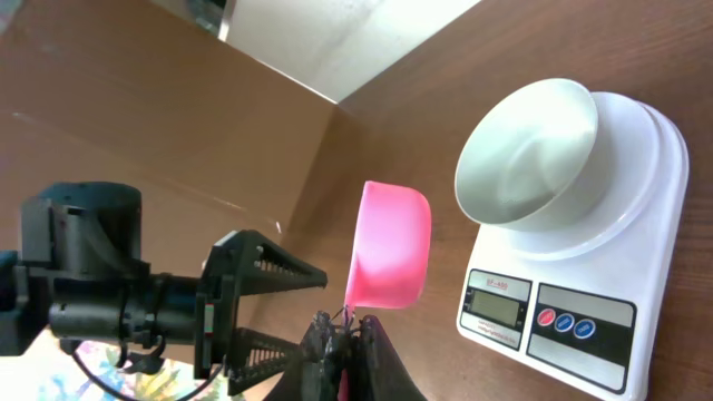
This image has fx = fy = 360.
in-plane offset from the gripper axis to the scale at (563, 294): right 0.15 meters, down 0.10 meters
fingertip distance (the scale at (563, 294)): 0.23 meters
